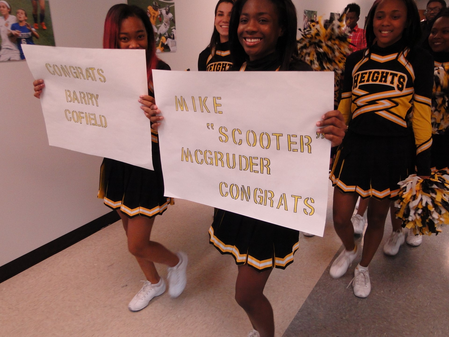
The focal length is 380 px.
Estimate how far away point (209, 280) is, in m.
2.17
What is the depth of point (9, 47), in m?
1.96
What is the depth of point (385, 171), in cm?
180.2
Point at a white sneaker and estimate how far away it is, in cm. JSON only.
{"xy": [178, 276], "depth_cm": 200.2}
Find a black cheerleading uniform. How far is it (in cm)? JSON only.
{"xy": [255, 231], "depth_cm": 138.9}
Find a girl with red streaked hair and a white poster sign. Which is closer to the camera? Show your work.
Girl with red streaked hair: pixel (132, 179), depth ≈ 168.3 cm
White poster sign: pixel (247, 142), depth ≈ 127.3 cm
Comparison: 127.3 < 168.3
Closer to the camera: white poster sign
